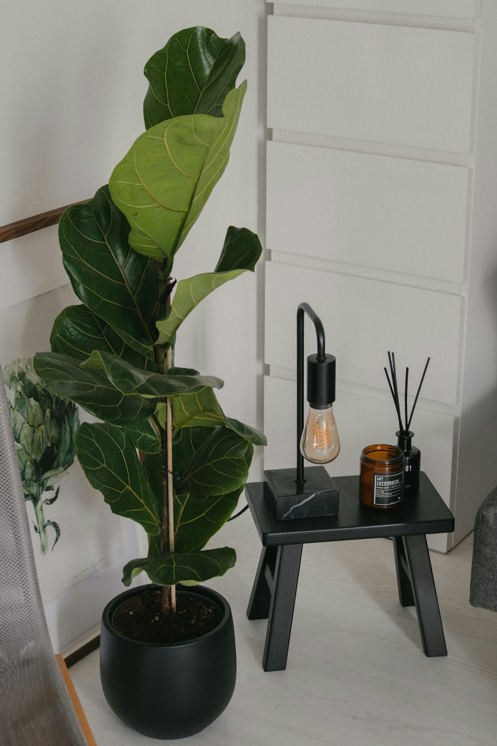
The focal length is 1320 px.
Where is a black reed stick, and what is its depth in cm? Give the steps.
Position in the image: (405, 392)
Edge pixels: (392, 352), (406, 435)
Size in the image = sqrt((406 - 392)^2 + (435 - 352)^2) = 84 px
Actual size: about 14.6 cm
Distance = focal length * actual size / size in the image = 1320 * 14.6 / 84 = 229.4 cm
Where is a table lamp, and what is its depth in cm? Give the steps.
Position in the image: (310, 437)
Edge pixels: (301, 517), (310, 306)
Size in the image = sqrt((310 - 301)^2 + (517 - 306)^2) = 211 px
Actual size: about 34.1 cm
Distance = focal length * actual size / size in the image = 1320 * 34.1 / 211 = 213.3 cm
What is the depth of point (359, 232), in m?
2.37
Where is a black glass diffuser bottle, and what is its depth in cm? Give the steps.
Position in the image: (404, 429)
Edge pixels: (392, 353), (412, 492)
Size in the image = sqrt((412 - 392)^2 + (492 - 353)^2) = 140 px
Actual size: about 23.7 cm
Distance = focal length * actual size / size in the image = 1320 * 23.7 / 140 = 223.5 cm
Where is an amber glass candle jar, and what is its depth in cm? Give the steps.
Position in the image: (381, 476)
Edge pixels: (380, 508), (383, 443)
Size in the image = sqrt((383 - 380)^2 + (508 - 443)^2) = 65 px
Actual size: about 10.6 cm
Distance = focal length * actual size / size in the image = 1320 * 10.6 / 65 = 215.3 cm
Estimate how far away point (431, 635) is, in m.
2.19
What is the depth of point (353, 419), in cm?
250.2
